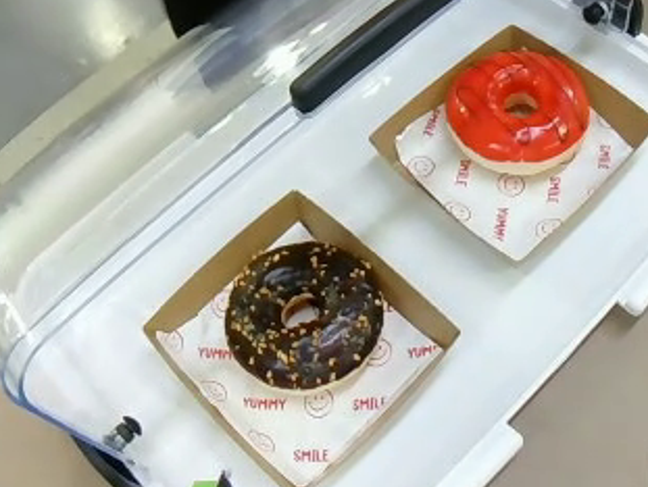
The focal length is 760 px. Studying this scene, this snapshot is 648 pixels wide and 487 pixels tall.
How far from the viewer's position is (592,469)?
0.395 m

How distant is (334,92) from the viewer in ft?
1.018

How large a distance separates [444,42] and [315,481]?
0.330 m

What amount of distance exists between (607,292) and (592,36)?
0.201 m

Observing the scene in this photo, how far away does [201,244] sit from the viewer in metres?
0.493

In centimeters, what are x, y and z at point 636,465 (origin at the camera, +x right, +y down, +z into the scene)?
(17.6, 12.8, 39.1)

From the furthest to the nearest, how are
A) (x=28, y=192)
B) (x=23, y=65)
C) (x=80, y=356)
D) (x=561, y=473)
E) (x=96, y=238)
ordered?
1. (x=23, y=65)
2. (x=80, y=356)
3. (x=561, y=473)
4. (x=28, y=192)
5. (x=96, y=238)

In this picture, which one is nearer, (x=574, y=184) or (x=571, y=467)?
(x=571, y=467)

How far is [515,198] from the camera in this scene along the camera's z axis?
0.475 metres

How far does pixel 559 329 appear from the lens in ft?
1.412

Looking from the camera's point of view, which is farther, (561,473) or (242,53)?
(561,473)

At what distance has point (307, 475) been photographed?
1.341ft

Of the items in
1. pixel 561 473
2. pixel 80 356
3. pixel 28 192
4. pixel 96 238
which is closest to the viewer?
pixel 96 238

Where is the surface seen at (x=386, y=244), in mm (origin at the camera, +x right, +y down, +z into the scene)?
(39, 1, 474)

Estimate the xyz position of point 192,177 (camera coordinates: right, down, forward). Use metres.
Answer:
(-0.054, -0.027, 0.306)

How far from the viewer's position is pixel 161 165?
31.5 cm

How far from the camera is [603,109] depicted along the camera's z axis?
48.1 centimetres

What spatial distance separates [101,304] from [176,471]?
0.415 ft

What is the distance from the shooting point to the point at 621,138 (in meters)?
0.481

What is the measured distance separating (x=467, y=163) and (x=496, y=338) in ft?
0.408

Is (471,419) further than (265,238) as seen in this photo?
No

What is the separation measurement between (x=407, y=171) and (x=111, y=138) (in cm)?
21.7

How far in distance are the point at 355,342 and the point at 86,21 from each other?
71.34 inches
